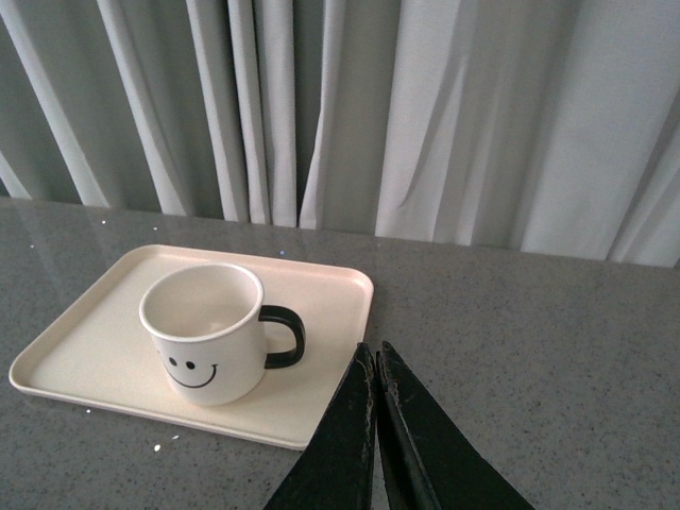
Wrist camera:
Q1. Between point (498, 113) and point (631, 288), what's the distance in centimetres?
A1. 25.4 cm.

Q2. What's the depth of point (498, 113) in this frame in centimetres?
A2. 45.2 cm.

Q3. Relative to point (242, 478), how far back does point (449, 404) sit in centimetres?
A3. 5.2 cm.

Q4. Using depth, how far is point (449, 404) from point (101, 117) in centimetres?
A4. 57.0 cm.

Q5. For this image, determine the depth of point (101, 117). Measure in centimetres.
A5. 57.5 cm.

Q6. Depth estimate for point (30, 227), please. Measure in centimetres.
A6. 59.3 cm.

